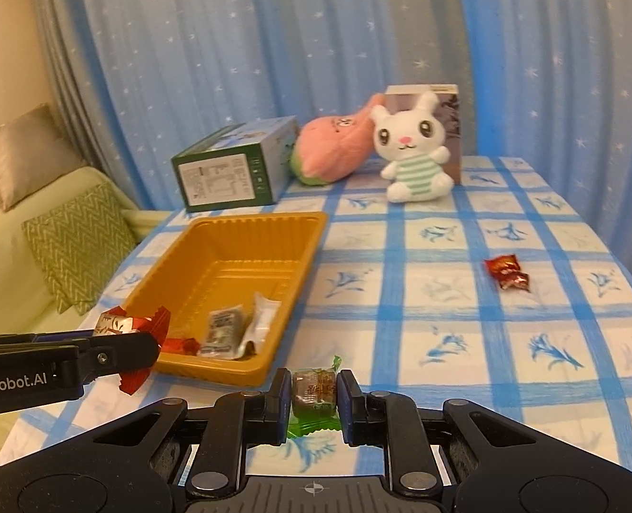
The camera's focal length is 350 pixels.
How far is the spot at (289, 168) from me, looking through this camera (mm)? roughly 762 mm
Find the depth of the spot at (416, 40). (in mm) roughly 659 mm
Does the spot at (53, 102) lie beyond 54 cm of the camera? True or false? true
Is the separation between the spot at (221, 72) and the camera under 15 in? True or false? false
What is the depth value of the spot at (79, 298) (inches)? roughly 42.2 in
